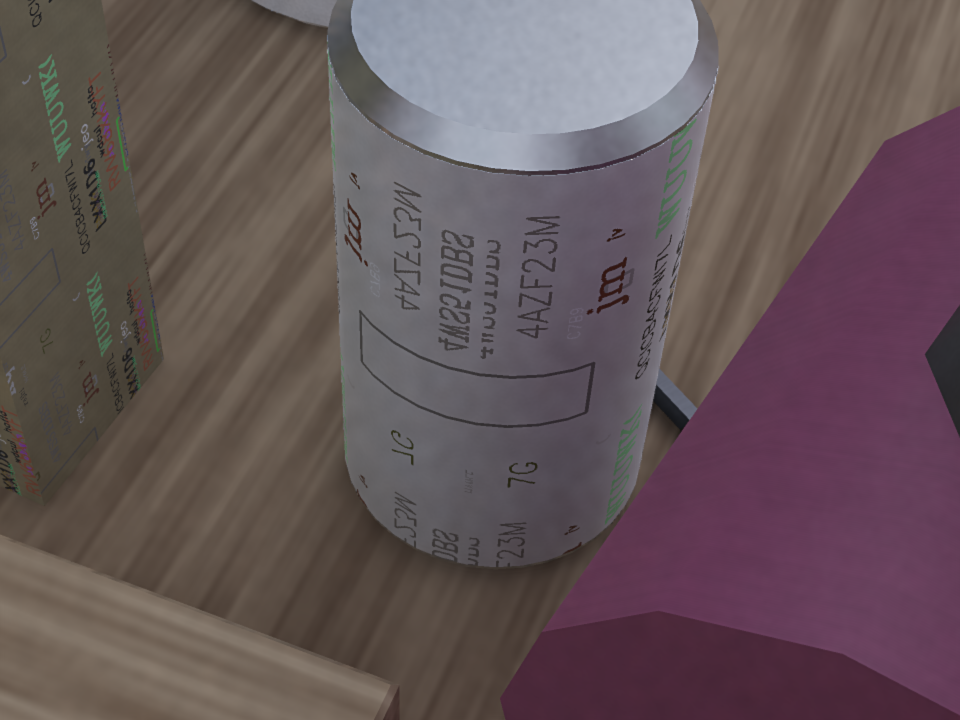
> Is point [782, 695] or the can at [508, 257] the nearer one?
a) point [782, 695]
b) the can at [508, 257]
a
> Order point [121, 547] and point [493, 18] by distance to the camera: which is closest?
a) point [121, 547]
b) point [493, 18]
b
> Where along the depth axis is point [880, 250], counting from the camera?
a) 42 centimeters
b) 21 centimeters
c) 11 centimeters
b
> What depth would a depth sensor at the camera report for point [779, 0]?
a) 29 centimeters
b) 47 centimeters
b
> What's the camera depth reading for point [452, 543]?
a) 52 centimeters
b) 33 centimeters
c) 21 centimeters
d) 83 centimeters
b
